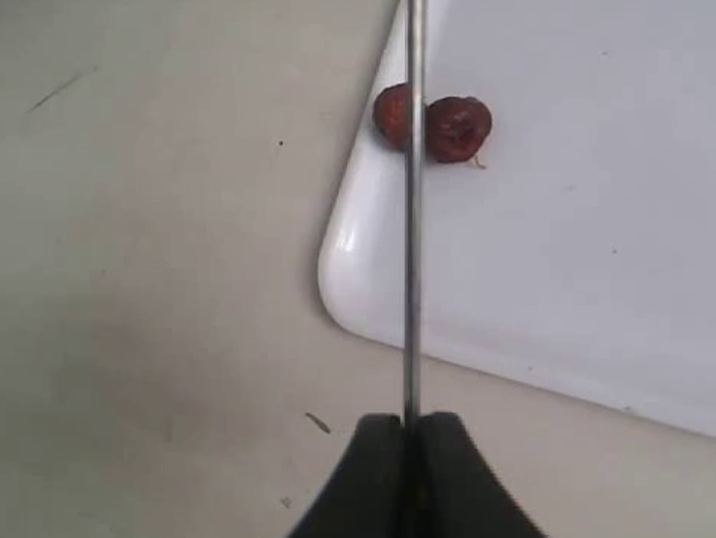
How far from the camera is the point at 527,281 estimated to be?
255mm

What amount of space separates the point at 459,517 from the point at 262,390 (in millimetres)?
234

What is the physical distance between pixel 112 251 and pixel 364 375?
0.176 meters

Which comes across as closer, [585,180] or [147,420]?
[585,180]

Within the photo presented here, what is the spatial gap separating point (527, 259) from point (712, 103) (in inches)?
3.05

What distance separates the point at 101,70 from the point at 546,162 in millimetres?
294

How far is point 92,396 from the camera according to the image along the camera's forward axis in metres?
0.372

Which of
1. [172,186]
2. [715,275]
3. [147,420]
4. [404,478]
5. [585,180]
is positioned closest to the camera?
[404,478]

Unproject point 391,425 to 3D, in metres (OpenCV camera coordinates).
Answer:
(0.005, 0.023, 0.112)

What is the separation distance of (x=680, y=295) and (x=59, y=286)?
319 mm

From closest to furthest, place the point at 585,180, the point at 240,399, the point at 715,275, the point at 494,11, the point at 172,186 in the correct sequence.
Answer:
the point at 715,275
the point at 585,180
the point at 494,11
the point at 240,399
the point at 172,186

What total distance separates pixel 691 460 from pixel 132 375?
0.251m

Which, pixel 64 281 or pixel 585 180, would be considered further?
pixel 64 281

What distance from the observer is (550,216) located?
257mm

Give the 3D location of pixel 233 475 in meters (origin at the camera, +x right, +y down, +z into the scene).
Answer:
(-0.050, 0.084, 0.308)

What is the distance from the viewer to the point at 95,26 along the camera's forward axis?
0.463 meters

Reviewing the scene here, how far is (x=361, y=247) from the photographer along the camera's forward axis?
0.300 m

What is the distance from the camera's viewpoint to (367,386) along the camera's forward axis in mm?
282

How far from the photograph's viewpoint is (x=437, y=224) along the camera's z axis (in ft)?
0.926

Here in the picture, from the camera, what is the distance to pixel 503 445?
0.806 feet

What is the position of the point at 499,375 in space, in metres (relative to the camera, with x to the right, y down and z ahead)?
(0.048, 0.036, 0.250)

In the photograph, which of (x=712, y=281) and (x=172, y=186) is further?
(x=172, y=186)

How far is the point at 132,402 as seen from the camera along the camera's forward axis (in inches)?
13.96
